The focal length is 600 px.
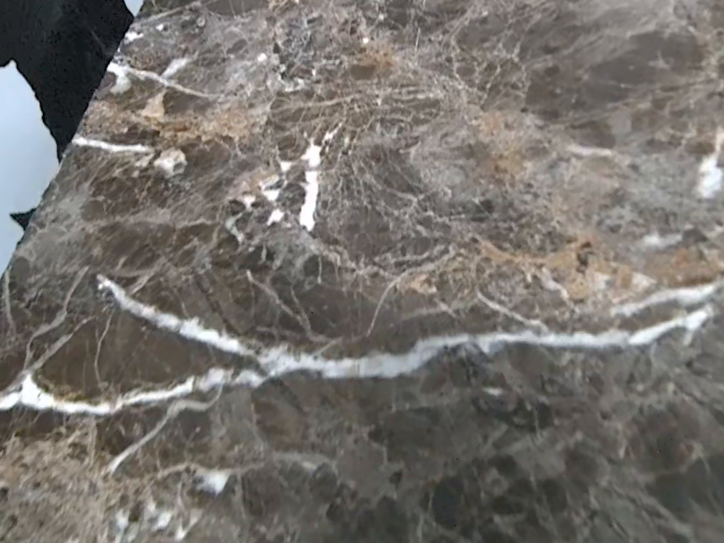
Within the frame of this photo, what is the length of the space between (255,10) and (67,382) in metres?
0.187

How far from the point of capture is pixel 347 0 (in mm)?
293

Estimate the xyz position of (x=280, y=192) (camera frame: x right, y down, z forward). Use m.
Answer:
(-0.032, -0.031, 0.251)

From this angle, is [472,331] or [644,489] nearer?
[644,489]

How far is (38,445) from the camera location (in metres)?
0.232

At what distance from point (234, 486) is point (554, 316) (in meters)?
0.116

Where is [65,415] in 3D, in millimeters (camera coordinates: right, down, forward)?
(-107, 49, 234)

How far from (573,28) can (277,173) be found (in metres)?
0.137

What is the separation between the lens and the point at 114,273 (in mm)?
259

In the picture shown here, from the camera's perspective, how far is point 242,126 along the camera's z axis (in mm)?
275

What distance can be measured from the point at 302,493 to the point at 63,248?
0.506 feet

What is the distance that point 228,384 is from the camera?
0.720 ft

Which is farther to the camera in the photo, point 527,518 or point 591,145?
point 591,145

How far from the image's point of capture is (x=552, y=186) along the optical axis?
21.4 centimetres

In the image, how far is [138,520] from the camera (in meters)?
0.208

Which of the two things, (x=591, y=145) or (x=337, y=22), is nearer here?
(x=591, y=145)

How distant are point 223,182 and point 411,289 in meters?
0.100

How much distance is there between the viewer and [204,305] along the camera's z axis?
0.780 feet

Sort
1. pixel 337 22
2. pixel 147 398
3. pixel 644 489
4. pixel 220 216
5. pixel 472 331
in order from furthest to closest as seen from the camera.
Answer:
pixel 337 22 > pixel 220 216 > pixel 147 398 > pixel 472 331 > pixel 644 489

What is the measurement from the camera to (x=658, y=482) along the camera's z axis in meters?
0.163

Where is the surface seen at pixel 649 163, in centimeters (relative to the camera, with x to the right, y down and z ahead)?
(10.3, -3.7, 20.6)

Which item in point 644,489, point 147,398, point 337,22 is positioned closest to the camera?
point 644,489

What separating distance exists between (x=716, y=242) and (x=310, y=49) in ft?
0.634
